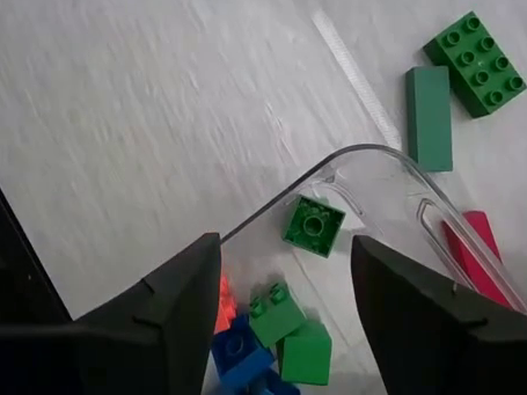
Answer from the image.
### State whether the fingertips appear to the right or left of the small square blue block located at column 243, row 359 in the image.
Right.

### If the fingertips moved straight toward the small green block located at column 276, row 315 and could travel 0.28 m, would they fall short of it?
No.

